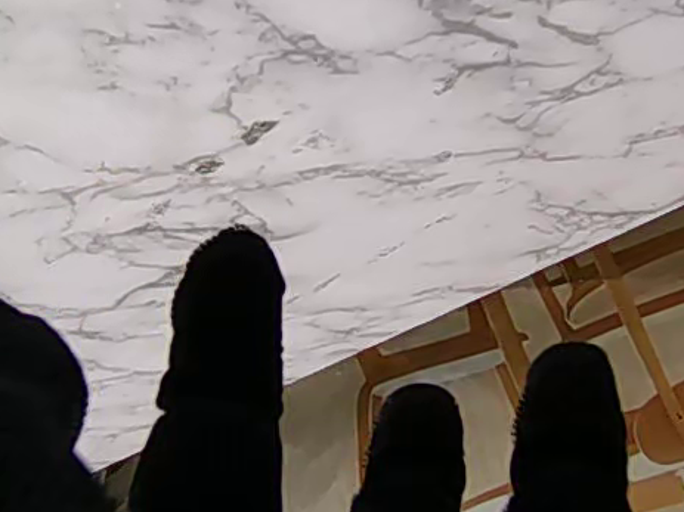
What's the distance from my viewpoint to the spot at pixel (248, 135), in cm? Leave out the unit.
26
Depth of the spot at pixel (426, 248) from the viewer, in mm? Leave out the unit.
405
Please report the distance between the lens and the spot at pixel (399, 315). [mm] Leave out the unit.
509
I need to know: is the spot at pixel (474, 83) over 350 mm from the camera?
No.
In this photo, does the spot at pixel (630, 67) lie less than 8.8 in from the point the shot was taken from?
No.
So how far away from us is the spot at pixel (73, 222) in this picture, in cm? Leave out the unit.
29
